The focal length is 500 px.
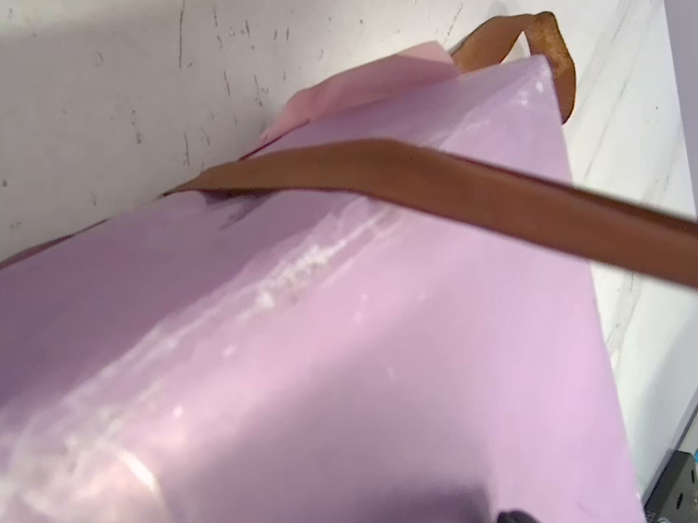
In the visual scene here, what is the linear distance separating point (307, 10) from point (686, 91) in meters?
0.517

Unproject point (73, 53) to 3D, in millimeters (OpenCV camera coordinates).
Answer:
(-72, -51, 119)

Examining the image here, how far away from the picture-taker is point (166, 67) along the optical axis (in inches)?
5.47

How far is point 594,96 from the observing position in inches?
14.67

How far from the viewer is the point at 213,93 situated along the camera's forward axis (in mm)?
151

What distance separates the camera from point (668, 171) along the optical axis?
48.4 centimetres

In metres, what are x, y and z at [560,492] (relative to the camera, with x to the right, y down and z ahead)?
(0.044, 0.047, 0.120)

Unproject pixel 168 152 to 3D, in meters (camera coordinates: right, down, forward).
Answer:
(-0.053, -0.030, 0.138)

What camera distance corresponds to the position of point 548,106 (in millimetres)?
116

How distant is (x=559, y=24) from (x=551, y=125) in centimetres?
26.0

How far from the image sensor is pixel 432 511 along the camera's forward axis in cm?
8.5

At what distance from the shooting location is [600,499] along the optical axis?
0.138 m

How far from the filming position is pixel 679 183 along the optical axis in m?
0.504

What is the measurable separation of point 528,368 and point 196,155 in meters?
0.102

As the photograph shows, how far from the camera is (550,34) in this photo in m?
0.311
